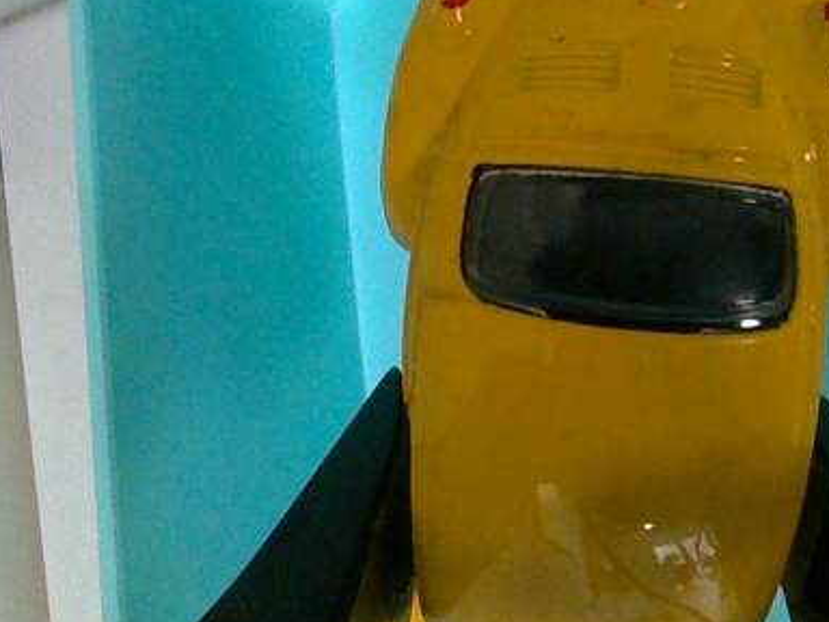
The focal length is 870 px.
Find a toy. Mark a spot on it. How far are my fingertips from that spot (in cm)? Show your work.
Where the fingertips would meet: at (571, 375), depth ≈ 10.2 cm
Toy: at (620, 309), depth ≈ 7.0 cm
Ahead = object depth − fingertip depth = 7.0 − 10.2 = -3.2 cm
Right of the fingertips ≈ 0.1 cm
Down from the fingertips ≈ -1.2 cm
Total distance = √(ahead² + right² + down²) = √((-3.2)² + 0.1² + (-1.2)²) = 3.4 cm
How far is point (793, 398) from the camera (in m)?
0.071
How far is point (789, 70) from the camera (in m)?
0.077
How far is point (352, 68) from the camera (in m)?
0.288
